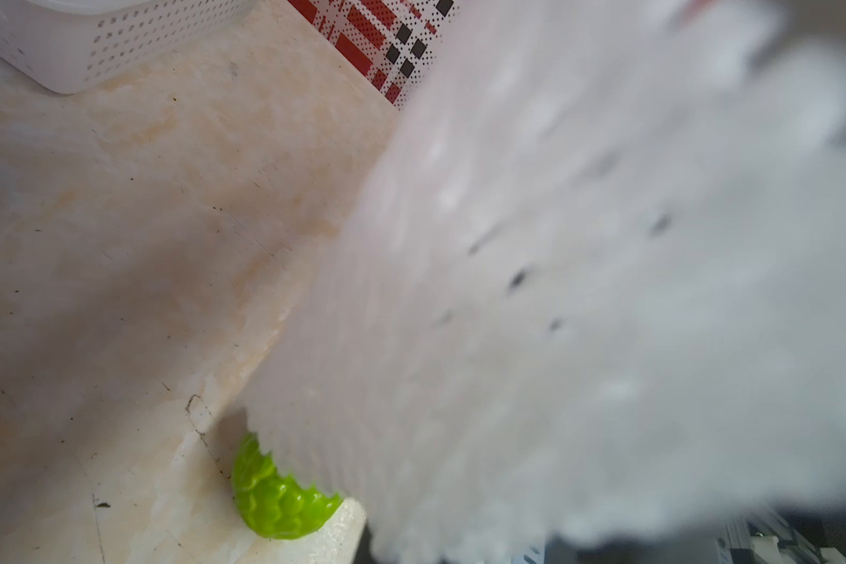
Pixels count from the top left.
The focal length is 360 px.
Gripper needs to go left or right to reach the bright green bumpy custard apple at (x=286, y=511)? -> left
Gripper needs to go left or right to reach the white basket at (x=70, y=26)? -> left
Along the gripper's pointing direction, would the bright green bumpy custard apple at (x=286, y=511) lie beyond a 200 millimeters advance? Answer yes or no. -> no
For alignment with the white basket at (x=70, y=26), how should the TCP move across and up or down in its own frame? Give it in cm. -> 21.2 left; 12.4 up
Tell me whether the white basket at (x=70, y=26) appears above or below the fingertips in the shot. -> above
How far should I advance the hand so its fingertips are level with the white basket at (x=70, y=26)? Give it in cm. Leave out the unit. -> 21.6
